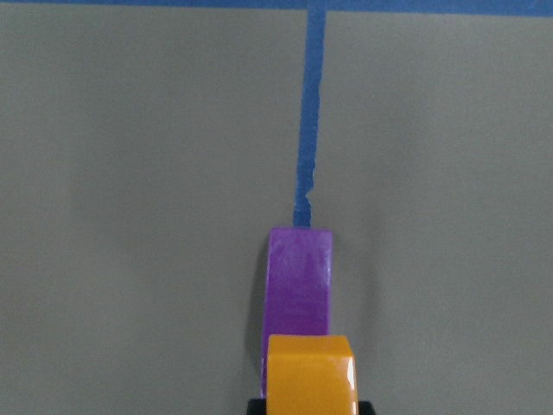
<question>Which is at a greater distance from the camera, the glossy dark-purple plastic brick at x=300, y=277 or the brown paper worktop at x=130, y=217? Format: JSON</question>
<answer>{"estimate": "brown paper worktop"}</answer>
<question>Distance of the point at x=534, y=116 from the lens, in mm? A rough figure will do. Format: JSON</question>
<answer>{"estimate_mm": 207}</answer>
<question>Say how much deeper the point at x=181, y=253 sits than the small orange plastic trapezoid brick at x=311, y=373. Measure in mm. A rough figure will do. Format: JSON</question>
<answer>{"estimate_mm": 82}</answer>
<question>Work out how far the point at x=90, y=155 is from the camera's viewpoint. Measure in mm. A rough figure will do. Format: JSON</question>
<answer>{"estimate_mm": 227}</answer>
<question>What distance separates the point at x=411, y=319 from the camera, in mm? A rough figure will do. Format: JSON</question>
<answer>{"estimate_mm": 216}</answer>
